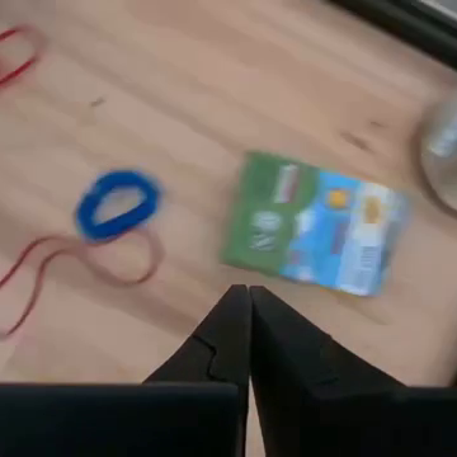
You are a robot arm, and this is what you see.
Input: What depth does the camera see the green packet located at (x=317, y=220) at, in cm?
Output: ~25.7cm
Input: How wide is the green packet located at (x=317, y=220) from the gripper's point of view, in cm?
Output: ~7.2cm
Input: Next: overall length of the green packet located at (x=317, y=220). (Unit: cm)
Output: ~10.6cm
